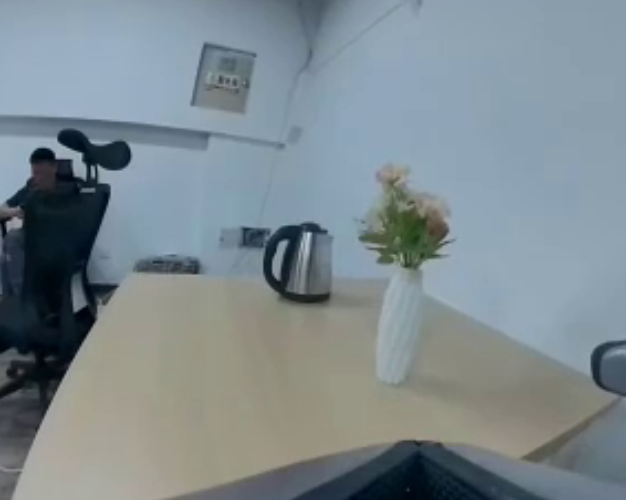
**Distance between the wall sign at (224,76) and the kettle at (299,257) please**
Roughly 2.445 metres

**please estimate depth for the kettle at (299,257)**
Roughly 0.944 metres

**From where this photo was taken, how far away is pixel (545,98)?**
Roughly 0.726 metres

